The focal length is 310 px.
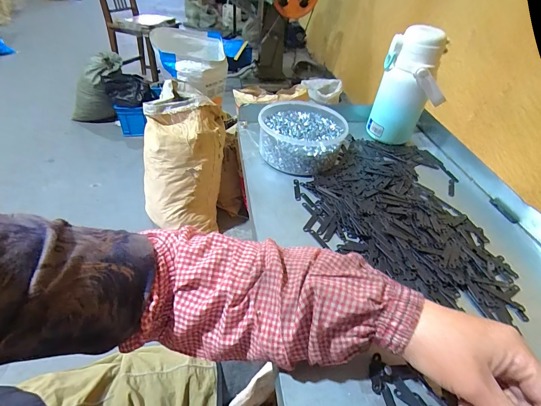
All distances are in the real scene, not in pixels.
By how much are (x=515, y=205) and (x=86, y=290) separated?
1.831ft

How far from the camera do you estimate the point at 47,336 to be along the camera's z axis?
20.4cm

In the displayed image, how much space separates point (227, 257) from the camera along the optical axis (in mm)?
281

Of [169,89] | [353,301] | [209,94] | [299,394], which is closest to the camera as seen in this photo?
[353,301]

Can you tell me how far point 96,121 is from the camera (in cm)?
204.7

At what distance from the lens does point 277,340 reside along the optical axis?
0.247m

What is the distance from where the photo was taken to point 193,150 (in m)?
1.176

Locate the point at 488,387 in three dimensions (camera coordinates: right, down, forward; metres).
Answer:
(0.151, 0.127, 0.211)

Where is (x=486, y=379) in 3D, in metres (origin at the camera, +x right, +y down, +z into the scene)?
(0.151, 0.122, 0.212)

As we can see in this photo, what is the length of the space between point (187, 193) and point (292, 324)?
108.7 cm

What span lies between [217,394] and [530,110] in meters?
1.482

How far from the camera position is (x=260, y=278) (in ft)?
0.878

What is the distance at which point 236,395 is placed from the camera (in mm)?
520

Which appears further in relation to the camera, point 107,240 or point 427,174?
point 427,174

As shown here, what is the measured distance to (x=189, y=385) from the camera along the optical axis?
476 millimetres

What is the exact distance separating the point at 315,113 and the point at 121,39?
218.7 cm

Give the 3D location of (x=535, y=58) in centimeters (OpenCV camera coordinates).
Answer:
(103.4, -56.2, 119.0)

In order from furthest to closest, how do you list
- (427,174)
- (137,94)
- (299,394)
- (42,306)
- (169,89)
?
(137,94) → (169,89) → (427,174) → (299,394) → (42,306)

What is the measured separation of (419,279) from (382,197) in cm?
14.3

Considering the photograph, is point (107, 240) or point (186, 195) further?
point (186, 195)

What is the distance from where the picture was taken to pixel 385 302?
241 mm

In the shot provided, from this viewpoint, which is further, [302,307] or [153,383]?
[153,383]

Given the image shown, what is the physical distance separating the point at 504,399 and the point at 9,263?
33.5 centimetres
